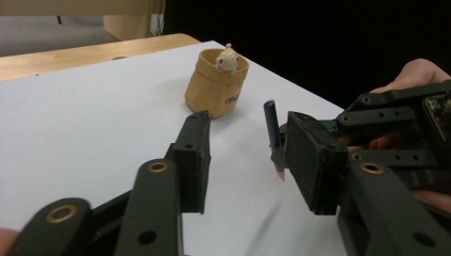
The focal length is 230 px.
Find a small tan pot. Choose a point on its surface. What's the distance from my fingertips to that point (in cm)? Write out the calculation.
Where the fingertips would meet: pixel (245, 132), depth ≈ 11.2 cm
Small tan pot: pixel (213, 90), depth ≈ 30.9 cm
Forward = object depth - fingertip depth = 30.9 - 11.2 = 19.7 cm
Right of the fingertips ≈ -2.6 cm
Down from the fingertips ≈ -5.3 cm
Total distance = √(forward² + right² + down²) = √(19.7² + (-2.6)² + (-5.3)²) = 20.6 cm
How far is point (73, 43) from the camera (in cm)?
179.3
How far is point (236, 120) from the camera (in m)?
0.354
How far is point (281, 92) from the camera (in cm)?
46.6
